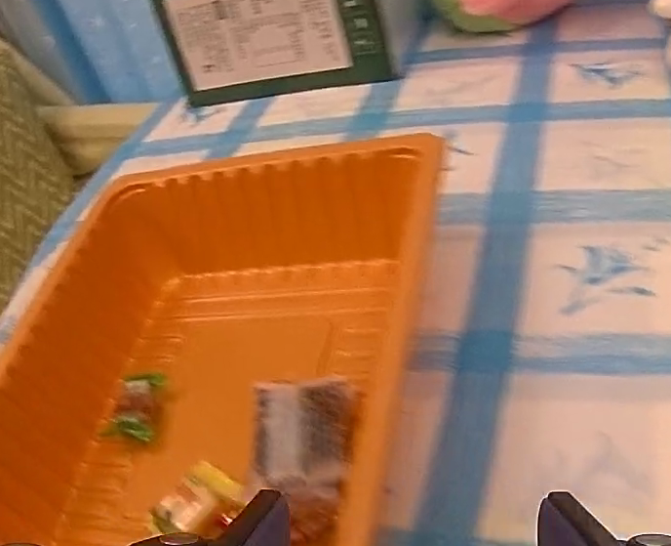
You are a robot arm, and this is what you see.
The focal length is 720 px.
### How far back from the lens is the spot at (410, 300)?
29.3 centimetres from the camera.

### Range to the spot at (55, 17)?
Estimated at 133.9 centimetres.

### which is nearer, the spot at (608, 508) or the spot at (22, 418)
It's the spot at (608, 508).

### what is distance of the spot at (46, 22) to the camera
It's 134.6 centimetres away.

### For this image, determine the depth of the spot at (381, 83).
59.3 centimetres from the camera.

